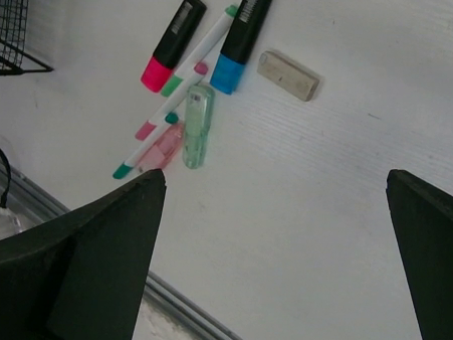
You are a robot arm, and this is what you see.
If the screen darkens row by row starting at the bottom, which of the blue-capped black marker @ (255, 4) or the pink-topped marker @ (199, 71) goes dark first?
the pink-topped marker
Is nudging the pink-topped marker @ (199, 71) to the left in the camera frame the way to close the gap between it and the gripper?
no
